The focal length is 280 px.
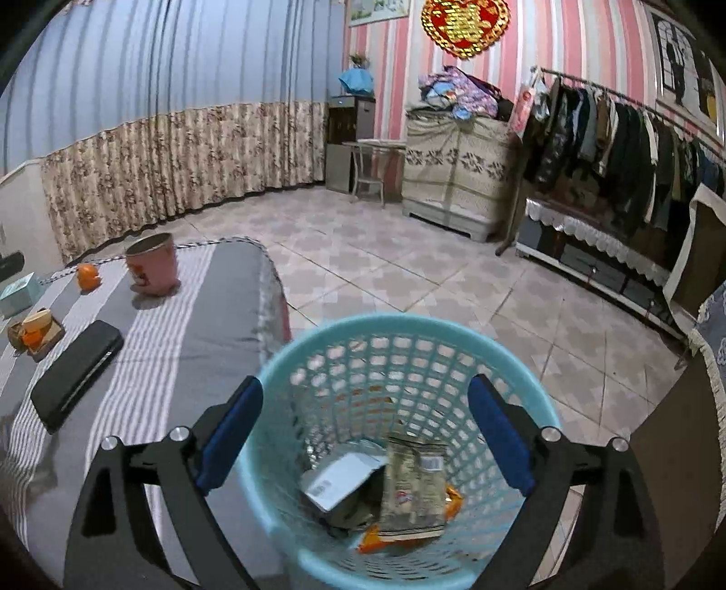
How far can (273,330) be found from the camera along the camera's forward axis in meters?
0.317

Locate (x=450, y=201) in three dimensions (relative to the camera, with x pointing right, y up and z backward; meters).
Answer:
(0.599, 0.672, -1.803)

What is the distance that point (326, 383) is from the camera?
0.881 ft

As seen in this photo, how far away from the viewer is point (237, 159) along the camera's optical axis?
214.8cm

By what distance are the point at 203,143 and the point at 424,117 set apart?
1807 mm

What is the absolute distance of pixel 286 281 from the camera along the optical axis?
1246mm

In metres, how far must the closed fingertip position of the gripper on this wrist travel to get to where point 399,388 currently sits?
0.200

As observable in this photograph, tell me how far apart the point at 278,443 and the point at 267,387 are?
52mm

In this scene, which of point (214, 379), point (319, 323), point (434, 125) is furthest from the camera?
point (434, 125)

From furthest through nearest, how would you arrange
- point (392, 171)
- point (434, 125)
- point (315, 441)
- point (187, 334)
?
1. point (392, 171)
2. point (434, 125)
3. point (315, 441)
4. point (187, 334)

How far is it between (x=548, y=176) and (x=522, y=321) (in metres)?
0.863

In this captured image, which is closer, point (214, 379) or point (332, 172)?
point (214, 379)

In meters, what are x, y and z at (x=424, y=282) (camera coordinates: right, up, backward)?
(0.283, 0.073, -1.311)

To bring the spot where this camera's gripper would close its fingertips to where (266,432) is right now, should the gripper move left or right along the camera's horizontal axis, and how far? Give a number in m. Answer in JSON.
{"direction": "left", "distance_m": 0.074}

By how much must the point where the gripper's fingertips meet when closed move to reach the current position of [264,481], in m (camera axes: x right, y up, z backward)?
(-0.065, -0.080, -0.012)

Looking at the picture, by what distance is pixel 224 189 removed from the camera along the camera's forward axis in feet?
7.273

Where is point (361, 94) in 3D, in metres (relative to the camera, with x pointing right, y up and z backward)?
(-0.026, 1.970, -2.194)

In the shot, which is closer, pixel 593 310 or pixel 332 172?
pixel 593 310

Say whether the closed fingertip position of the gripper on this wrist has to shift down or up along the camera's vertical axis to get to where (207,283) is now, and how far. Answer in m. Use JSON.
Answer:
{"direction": "up", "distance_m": 0.056}

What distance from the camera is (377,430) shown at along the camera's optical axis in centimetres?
34.9

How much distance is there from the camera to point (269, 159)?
2.372 meters

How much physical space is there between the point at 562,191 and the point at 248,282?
2.104m

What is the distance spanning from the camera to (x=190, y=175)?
1.891 meters

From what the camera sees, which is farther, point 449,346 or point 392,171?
point 392,171

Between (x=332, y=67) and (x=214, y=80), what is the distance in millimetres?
1272

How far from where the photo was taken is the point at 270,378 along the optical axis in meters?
0.201

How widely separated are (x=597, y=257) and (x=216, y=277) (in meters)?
1.920
